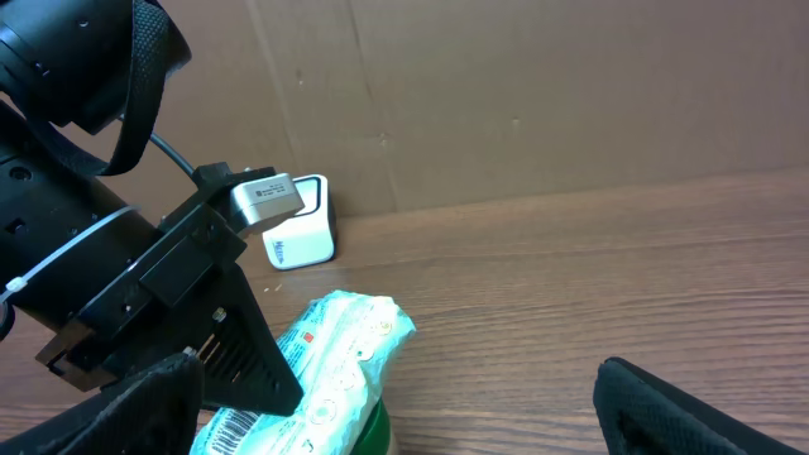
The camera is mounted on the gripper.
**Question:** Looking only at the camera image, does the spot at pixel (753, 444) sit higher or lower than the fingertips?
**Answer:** lower

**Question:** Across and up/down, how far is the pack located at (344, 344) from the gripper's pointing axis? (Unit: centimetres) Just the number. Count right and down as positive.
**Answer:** [-2.8, 6.6]

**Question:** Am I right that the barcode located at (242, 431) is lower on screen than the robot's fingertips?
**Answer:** yes

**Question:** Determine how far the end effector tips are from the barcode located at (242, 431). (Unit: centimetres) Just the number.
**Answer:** 12.8

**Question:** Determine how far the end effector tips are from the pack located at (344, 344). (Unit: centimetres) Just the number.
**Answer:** 11.3

